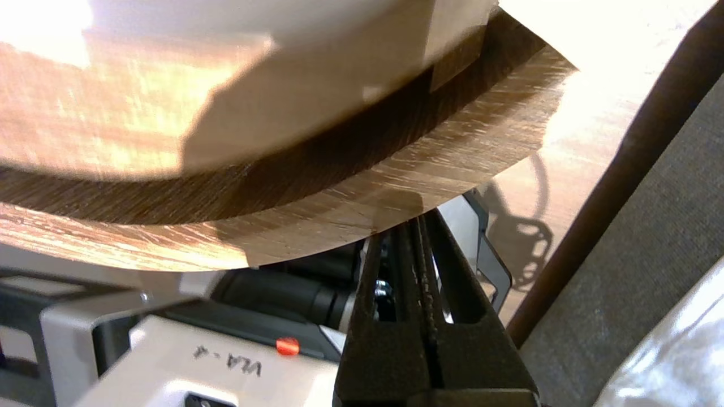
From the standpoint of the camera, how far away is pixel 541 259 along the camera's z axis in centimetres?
84.6

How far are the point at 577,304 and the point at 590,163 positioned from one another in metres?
0.278

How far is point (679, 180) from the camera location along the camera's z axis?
0.504m

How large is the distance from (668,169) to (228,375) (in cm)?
63.5

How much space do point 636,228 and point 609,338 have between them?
6.94 inches

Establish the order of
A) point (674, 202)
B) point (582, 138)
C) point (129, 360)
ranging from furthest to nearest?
point (582, 138) → point (674, 202) → point (129, 360)

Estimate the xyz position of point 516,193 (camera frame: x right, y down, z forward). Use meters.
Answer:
(0.331, -0.032, 0.796)

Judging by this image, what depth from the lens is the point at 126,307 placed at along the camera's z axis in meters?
0.344

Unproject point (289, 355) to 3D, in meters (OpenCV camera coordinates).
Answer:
(-0.068, 0.132, 0.329)

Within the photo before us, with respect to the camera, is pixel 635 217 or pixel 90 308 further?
pixel 635 217

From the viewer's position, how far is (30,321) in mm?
348

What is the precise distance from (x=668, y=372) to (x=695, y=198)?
0.725 feet

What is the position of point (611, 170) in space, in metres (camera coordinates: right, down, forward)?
(0.488, -0.075, 0.718)

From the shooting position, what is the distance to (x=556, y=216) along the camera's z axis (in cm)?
79.4

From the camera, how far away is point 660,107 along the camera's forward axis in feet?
2.108

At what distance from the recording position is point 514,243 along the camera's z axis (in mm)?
855

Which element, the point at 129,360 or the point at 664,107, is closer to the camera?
the point at 129,360

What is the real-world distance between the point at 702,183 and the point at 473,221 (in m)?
0.287

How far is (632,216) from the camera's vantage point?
1.921ft

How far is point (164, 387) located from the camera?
285mm

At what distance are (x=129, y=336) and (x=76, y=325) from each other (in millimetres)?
56

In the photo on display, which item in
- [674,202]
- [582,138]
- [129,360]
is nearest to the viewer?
[129,360]
